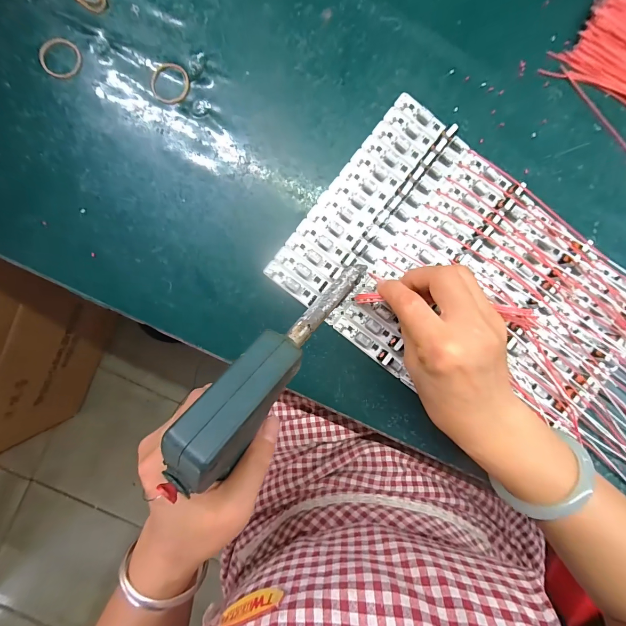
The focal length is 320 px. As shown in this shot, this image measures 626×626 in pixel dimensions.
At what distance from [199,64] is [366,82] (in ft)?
0.456

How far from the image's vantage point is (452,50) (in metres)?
0.275

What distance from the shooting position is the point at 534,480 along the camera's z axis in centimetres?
22.1

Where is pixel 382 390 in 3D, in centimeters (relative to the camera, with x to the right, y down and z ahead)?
(6.1, 6.8, 28.6)

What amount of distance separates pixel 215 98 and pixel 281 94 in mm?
55

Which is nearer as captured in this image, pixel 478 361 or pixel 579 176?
pixel 478 361

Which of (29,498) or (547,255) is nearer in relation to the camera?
(547,255)

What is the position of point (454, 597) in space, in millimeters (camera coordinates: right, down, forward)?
(80, 161, 183)

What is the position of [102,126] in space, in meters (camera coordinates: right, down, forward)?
(-0.174, -0.154, 0.268)

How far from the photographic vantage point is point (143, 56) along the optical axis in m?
0.265

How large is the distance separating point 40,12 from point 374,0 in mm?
271

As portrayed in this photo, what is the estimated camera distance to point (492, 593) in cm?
18.7

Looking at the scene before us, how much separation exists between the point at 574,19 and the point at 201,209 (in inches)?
14.00

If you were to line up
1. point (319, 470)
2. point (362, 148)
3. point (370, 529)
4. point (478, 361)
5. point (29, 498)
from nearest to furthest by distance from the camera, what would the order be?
point (478, 361) < point (370, 529) < point (362, 148) < point (319, 470) < point (29, 498)

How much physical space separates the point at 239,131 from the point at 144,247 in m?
0.126

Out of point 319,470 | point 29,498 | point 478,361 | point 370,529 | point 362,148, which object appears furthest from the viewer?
point 29,498

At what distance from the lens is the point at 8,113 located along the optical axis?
26.5cm

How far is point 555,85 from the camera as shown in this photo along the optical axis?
0.925 ft

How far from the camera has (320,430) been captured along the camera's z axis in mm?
349

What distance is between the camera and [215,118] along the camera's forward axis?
0.272m

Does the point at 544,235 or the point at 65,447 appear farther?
the point at 65,447

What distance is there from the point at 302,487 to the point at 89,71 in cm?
42.4

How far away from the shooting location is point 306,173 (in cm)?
27.6
